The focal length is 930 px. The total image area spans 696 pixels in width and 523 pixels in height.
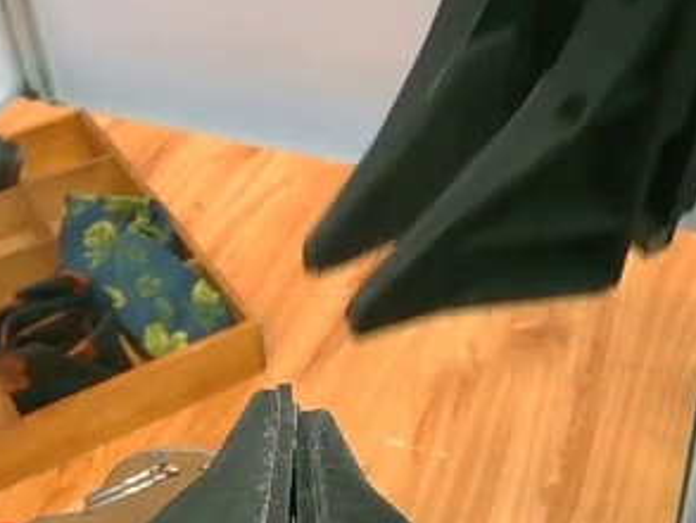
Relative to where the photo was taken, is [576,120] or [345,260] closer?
[576,120]

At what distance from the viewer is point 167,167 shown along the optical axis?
2.835ft

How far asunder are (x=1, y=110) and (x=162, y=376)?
1.605ft

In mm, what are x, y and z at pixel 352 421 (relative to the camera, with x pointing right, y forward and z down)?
(3, 624, 108)

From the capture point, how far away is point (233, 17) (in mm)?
878

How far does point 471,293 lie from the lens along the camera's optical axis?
262 millimetres

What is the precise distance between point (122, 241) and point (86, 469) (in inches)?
6.54

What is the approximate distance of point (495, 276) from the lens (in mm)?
262

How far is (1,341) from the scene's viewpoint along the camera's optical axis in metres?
0.577

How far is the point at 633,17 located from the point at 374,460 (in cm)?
42.6

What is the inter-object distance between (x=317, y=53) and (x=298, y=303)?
272mm

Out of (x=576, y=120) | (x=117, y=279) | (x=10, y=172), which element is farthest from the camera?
(x=10, y=172)

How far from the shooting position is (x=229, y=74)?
919 millimetres

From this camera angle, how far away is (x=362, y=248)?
27.9cm

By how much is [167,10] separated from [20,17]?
17.7cm

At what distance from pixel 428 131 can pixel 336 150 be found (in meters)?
0.663

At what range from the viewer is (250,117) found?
94.2 cm

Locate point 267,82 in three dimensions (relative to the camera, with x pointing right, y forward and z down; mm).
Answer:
(-79, 908, -173)

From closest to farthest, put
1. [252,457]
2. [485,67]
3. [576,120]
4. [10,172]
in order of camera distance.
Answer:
[252,457], [576,120], [485,67], [10,172]

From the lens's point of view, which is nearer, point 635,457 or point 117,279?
point 635,457

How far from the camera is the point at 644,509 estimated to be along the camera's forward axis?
1.859 feet

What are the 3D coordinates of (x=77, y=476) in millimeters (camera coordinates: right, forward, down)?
(-177, 592, 141)

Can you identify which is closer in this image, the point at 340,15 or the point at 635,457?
the point at 635,457
